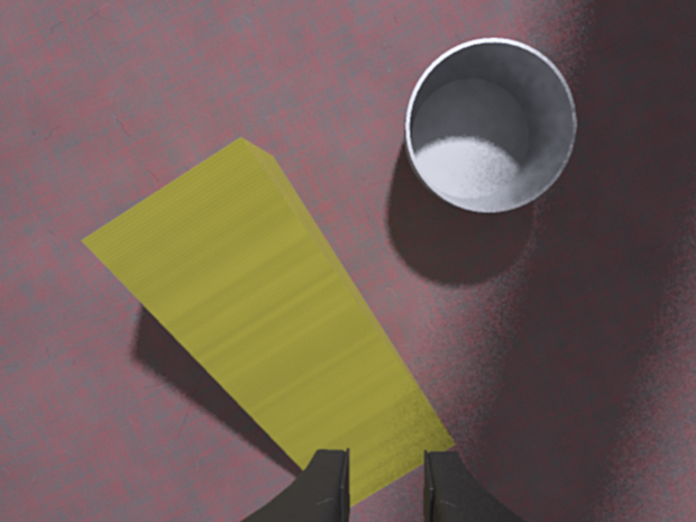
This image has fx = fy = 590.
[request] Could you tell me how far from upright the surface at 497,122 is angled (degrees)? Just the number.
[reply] 90
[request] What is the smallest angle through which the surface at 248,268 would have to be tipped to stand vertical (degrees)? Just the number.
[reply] 65
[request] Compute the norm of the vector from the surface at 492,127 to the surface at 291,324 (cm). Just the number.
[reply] 11
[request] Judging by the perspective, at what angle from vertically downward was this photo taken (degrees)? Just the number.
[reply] 5
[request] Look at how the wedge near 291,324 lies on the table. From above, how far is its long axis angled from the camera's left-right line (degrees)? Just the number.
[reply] 58
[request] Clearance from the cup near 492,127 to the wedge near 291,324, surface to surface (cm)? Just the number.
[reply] 4
